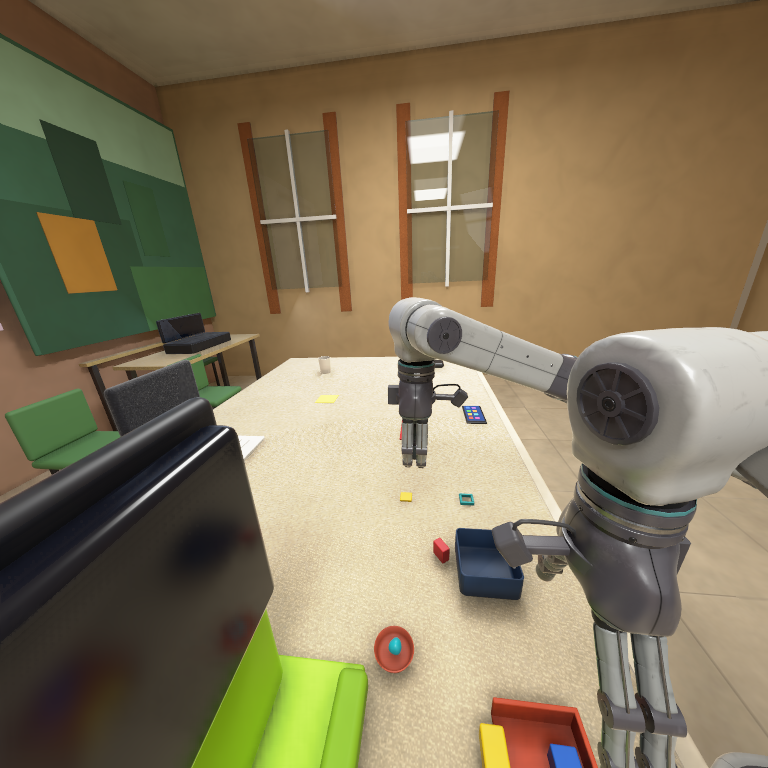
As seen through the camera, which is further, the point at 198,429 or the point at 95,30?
the point at 95,30

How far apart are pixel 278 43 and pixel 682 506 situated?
13.672ft

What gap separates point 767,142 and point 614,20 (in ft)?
5.917

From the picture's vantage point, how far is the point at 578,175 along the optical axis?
3.051 meters

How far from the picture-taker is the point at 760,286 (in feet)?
10.774

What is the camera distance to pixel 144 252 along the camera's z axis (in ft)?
9.672

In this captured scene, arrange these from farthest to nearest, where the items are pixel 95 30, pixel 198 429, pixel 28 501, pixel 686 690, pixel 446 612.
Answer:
1. pixel 95 30
2. pixel 686 690
3. pixel 446 612
4. pixel 198 429
5. pixel 28 501

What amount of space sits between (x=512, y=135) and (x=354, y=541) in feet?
12.772

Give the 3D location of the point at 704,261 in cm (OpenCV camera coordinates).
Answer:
(336.0, -128.4, 317.6)

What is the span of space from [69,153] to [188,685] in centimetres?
368.0

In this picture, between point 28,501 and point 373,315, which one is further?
point 373,315

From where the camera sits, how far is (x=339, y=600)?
21.22 inches

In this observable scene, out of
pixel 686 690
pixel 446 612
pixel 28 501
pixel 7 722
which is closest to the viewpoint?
pixel 7 722

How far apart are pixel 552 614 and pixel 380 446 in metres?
0.609

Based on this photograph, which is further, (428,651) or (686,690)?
(686,690)

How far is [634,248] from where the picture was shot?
3211 millimetres

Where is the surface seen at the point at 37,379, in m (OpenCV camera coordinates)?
(-2.557, -0.033, 2.236)

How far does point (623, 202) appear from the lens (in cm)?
308.4

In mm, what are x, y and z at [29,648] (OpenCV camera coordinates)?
(-153, 114, 131)

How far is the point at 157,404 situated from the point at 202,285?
9.316ft

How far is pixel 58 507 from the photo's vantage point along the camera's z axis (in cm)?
17.1

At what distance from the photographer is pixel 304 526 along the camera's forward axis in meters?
0.702

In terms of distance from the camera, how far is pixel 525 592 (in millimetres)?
537
